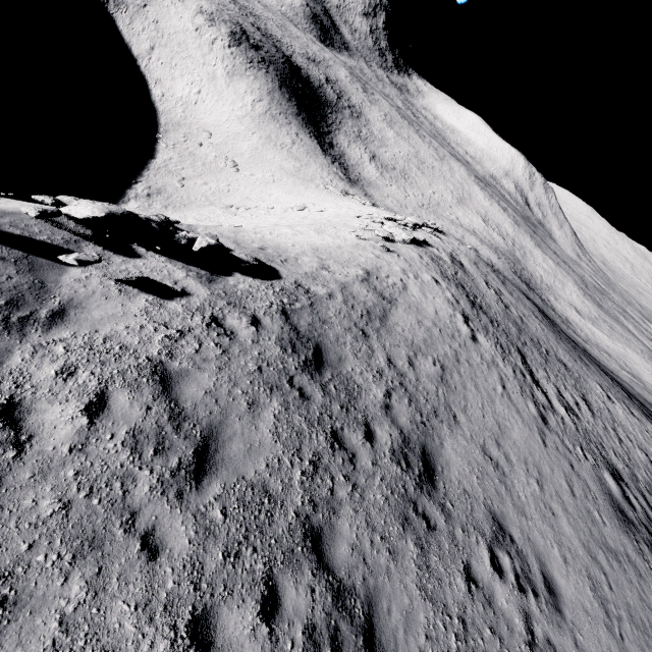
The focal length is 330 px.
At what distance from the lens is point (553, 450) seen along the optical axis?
13.2 metres

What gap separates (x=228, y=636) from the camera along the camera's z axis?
4.43m

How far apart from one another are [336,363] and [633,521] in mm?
14143

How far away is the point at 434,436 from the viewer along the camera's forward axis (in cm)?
962

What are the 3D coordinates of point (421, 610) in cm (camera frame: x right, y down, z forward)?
(178, 531, 608)

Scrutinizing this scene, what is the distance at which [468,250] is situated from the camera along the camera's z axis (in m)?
31.2

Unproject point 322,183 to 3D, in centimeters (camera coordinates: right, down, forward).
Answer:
(-59, -2358, 5409)

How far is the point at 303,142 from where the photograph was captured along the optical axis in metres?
64.7

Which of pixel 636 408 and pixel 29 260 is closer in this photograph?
pixel 29 260

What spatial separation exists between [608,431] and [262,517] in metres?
21.4

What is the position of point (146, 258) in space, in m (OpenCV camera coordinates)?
(-5.06, -1.91, 9.17)

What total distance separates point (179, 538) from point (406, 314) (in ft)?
38.0

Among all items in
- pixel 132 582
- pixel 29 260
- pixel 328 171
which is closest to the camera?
pixel 132 582

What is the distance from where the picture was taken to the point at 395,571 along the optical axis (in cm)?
631

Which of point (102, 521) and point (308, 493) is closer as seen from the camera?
point (102, 521)

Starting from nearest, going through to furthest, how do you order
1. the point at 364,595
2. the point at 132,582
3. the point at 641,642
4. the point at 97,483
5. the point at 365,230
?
the point at 132,582
the point at 97,483
the point at 364,595
the point at 641,642
the point at 365,230

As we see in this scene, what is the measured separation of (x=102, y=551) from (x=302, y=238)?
16507 mm

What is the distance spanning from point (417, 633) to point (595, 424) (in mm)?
17908

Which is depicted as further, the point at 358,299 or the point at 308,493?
the point at 358,299

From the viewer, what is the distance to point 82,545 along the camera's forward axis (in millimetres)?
4234

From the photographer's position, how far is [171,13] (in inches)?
2347

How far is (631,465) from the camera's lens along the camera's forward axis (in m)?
16.9

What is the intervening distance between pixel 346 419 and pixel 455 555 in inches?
149
